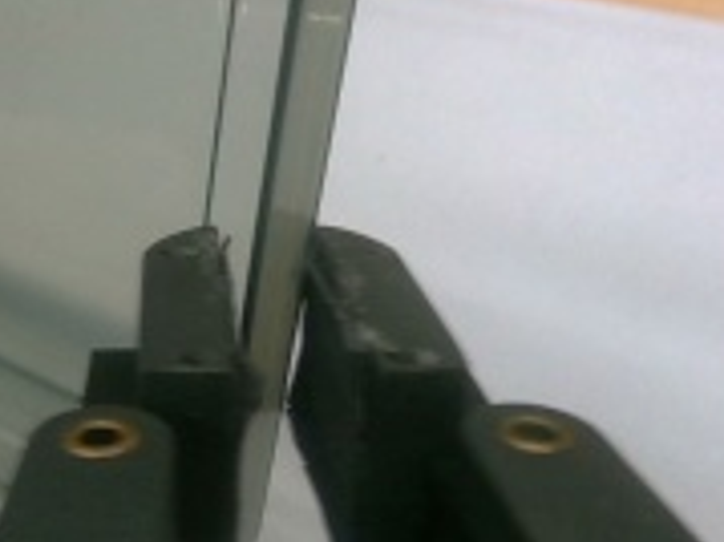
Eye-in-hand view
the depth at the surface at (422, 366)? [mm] 81
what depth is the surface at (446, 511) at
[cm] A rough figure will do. 8
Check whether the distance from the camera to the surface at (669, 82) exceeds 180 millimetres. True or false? true
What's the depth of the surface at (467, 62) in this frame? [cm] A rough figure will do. 23
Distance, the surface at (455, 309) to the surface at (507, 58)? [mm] 80
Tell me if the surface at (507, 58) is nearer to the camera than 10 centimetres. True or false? false
